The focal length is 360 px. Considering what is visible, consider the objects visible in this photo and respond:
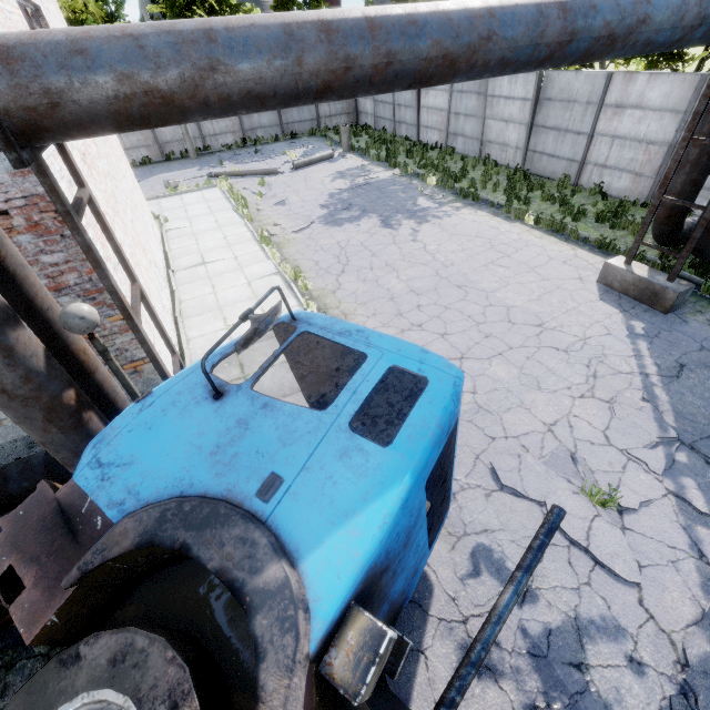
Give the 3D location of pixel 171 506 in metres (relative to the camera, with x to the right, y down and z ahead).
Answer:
(-1.16, 0.96, 2.24)

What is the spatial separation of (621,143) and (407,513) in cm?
1624

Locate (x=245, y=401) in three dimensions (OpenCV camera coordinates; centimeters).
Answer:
(-85, 36, 275)

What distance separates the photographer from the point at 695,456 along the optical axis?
550 centimetres

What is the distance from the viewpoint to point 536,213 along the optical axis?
42.4 ft

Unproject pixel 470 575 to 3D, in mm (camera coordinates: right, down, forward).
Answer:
(1477, 2806, 4523)

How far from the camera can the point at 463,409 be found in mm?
6496

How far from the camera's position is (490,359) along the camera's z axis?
24.3 ft

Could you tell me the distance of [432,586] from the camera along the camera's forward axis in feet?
14.6

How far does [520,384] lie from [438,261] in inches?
206

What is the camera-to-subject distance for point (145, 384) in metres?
6.04

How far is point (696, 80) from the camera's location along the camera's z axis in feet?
34.1

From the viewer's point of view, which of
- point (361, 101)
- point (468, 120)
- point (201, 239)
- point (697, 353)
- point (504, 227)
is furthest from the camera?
point (361, 101)

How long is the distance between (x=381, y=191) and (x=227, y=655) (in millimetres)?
16792

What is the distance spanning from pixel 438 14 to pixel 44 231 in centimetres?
482

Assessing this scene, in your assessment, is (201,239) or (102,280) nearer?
(102,280)

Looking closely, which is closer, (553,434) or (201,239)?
(553,434)

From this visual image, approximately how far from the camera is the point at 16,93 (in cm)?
213

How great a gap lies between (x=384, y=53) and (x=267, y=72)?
975 millimetres

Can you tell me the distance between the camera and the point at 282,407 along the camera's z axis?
104 inches

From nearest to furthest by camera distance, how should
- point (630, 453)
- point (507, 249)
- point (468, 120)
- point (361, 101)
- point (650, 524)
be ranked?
point (650, 524)
point (630, 453)
point (507, 249)
point (468, 120)
point (361, 101)

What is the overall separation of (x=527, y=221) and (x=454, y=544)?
11.2m
